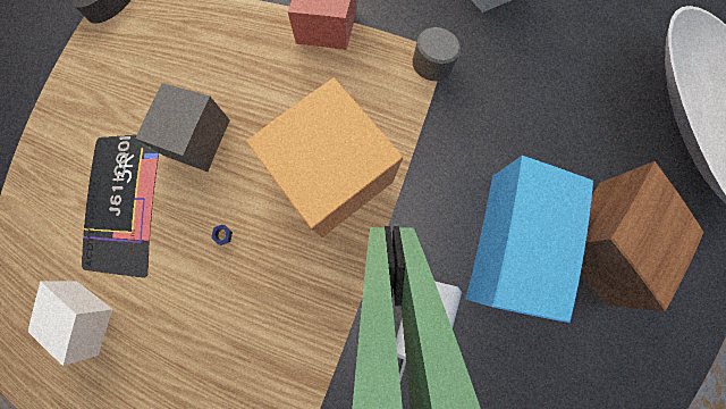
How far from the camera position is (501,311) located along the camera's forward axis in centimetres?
18.4

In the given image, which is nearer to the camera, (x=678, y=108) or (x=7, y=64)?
(x=678, y=108)

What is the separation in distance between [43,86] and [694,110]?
52.5cm

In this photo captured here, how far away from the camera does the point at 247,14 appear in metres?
0.211

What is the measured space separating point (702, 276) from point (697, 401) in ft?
4.872

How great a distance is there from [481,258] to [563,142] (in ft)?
0.307

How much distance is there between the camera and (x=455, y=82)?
0.674ft

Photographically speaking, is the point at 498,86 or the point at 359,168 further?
the point at 498,86

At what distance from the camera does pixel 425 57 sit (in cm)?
18.3

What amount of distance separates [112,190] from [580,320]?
0.958 feet

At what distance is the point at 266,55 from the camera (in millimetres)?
206

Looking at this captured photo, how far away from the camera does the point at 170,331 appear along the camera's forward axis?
7.01 inches

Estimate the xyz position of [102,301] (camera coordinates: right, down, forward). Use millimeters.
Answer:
(-158, 59, 179)

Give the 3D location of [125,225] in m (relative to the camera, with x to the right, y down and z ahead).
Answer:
(-0.141, 0.012, 0.186)

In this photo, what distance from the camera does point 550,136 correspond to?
201 mm

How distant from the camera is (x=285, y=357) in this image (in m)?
0.177

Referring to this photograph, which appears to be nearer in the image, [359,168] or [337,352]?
[359,168]

